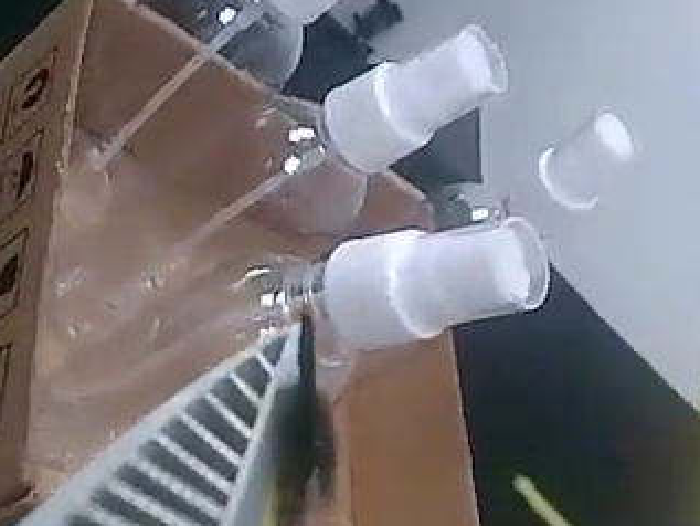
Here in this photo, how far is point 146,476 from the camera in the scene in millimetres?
101

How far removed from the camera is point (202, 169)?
311mm

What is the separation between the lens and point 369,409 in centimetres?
38.0

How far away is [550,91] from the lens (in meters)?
1.38

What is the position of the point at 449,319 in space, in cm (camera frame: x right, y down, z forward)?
(2.0, 1.1, 20.1)

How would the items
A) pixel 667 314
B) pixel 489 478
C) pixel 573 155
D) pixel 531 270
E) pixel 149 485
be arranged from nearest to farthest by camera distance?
pixel 149 485
pixel 531 270
pixel 573 155
pixel 489 478
pixel 667 314

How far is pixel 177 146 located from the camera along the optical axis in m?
0.32

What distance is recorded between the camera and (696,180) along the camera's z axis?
1117mm

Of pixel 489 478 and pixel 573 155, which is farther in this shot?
pixel 489 478

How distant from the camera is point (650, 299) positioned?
1107 mm

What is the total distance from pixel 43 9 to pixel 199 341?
0.566 ft

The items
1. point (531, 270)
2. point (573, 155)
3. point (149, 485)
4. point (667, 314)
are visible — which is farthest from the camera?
point (667, 314)

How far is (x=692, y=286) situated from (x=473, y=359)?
66.1cm

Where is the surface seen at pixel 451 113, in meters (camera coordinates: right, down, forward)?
(0.025, -0.036, 0.243)

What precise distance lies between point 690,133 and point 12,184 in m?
1.01

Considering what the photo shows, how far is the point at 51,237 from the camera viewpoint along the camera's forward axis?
242mm

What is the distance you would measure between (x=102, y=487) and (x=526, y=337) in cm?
45.9

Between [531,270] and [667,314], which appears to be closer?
[531,270]

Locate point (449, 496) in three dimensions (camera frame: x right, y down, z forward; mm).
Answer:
(33, 77, 338)

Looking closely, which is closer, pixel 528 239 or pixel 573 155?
pixel 528 239

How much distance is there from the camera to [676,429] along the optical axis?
642mm

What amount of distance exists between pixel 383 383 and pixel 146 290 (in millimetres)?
100

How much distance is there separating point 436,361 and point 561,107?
1049 mm
